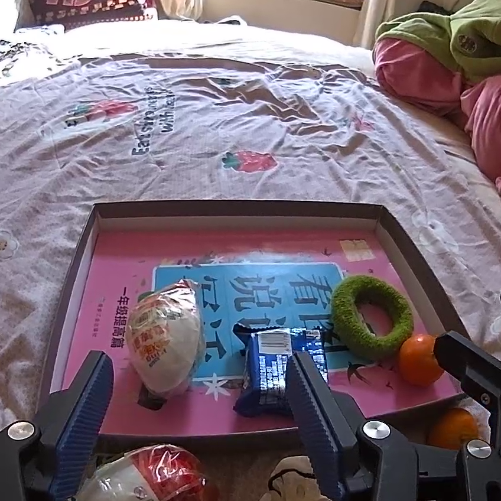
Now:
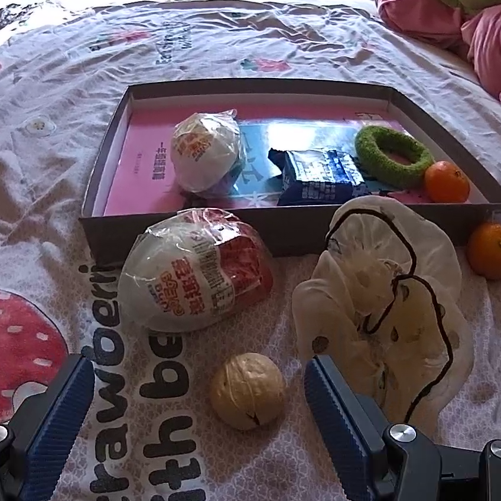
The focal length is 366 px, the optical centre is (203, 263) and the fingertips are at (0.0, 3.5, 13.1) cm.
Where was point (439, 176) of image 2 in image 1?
[415, 355]
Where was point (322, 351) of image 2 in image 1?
out of view
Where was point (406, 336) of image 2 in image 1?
out of view
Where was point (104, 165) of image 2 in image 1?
[64, 322]
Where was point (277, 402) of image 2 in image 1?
out of view
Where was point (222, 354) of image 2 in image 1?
out of view
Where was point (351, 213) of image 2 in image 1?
[294, 472]
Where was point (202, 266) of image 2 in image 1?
out of view
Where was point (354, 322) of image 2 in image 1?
out of view
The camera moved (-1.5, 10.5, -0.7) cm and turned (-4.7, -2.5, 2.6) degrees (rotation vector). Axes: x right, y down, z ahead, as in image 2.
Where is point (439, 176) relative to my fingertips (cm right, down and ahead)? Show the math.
Match in image 1: (415, 355)
Lens distortion: too large to triangulate
Depth by eye ≈ 22.1 cm
Right of the camera ≈ 17.3 cm
Down from the camera ≈ -6.4 cm
Offset = (right, down, depth) - fingertips = (17.3, -6.4, 22.1) - (0.0, 3.5, 13.1) = (17.3, -9.9, 9.0) cm
Is that point where the fingertips would close? no
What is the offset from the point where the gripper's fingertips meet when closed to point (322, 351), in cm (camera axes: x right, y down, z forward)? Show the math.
Match in image 1: out of view, so can't triangulate
Depth by eye ≈ 14.5 cm
Right of the camera ≈ 5.0 cm
Down from the camera ≈ 3.7 cm
Offset = (right, down, depth) - fingertips = (5.0, 3.7, 14.5) - (0.0, 3.5, 13.1) = (5.0, 0.2, 1.4) cm
Is that point where the fingertips would close? no
